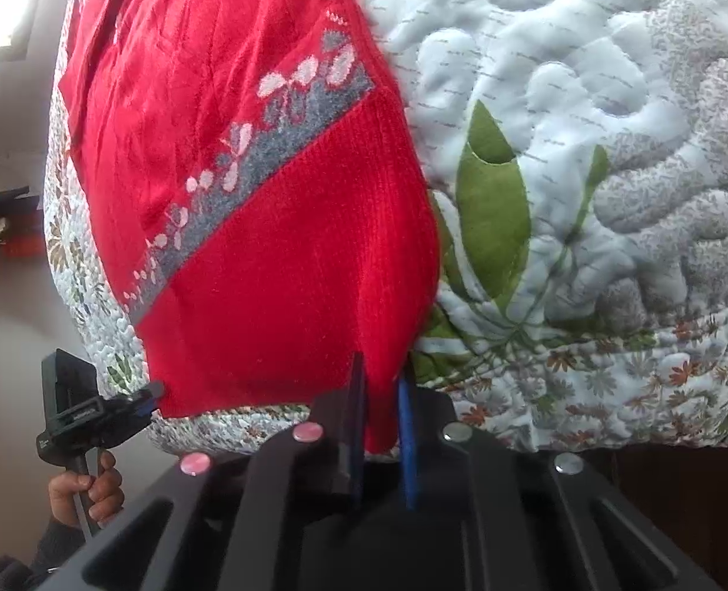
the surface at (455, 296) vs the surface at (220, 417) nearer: surface at (455, 296)
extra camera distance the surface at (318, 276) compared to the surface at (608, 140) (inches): 2.7
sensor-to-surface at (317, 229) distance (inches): 5.0
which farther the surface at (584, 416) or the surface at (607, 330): surface at (584, 416)
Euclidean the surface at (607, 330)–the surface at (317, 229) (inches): 4.3
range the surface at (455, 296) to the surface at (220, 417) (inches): 10.7
